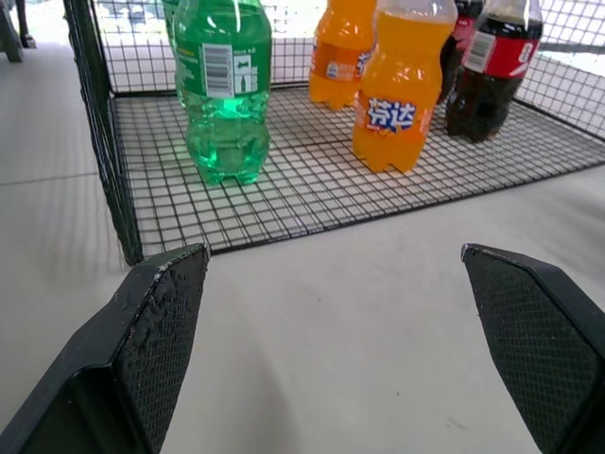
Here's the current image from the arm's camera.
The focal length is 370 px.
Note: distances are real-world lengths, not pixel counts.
The distance of point (232,154) from point (399,299) is about 5.8 inches.
Relative to the camera, point (232,154) sits at a depth of 10.2 inches.
The photo places point (389,246) at a depth of 9.2 inches.
The photo places point (266,167) at a depth of 11.7 inches.
Between point (519,193) and point (360,238), the one closer to the camera is point (360,238).
Seen from the camera, point (462,228) lies at a depth of 10.0 inches.
